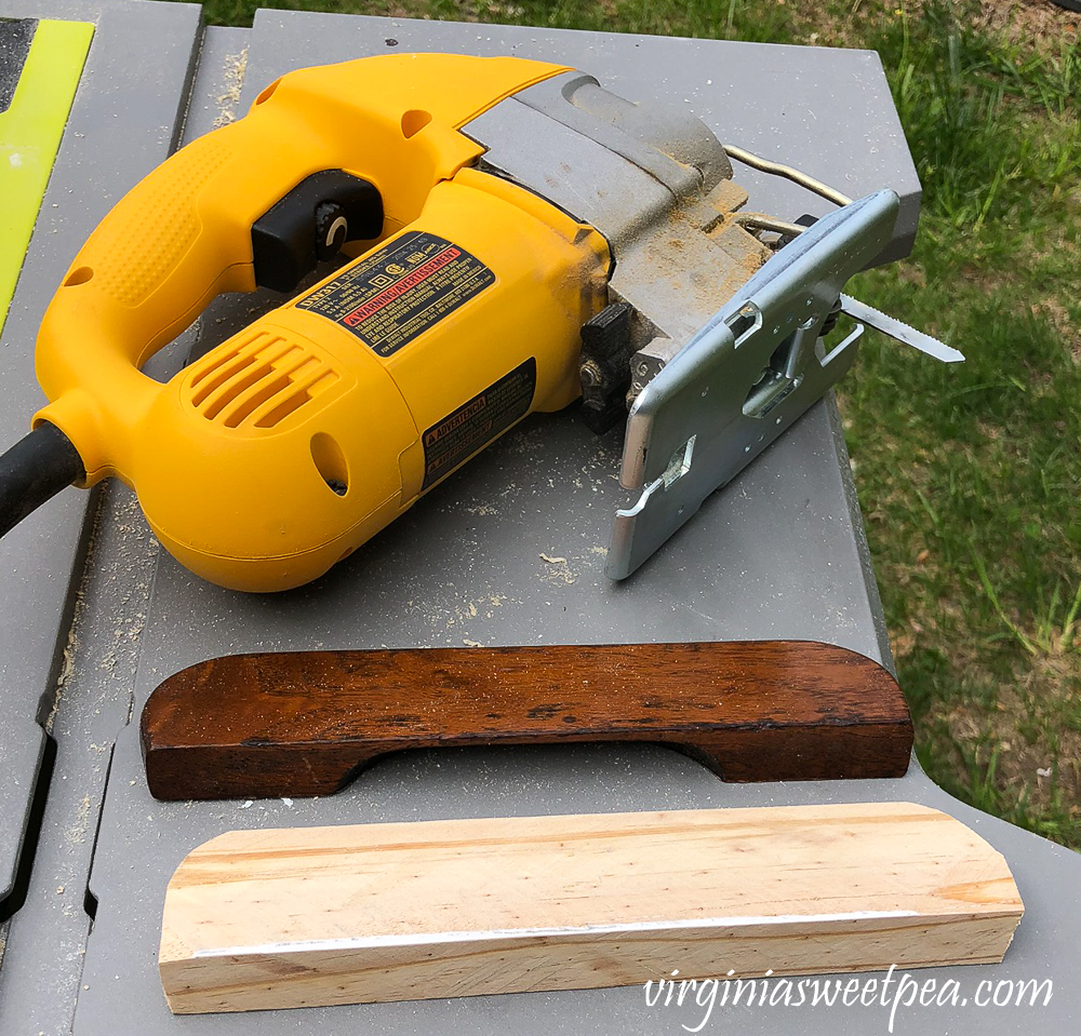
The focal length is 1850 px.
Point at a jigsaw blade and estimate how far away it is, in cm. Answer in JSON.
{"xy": [898, 331], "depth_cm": 65.4}
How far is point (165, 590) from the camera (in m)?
0.619
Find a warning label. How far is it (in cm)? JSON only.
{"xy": [400, 291], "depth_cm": 59.7}
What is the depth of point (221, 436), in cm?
56.7
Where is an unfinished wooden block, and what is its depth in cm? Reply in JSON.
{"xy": [574, 906], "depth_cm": 54.1}
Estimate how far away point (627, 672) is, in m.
0.595
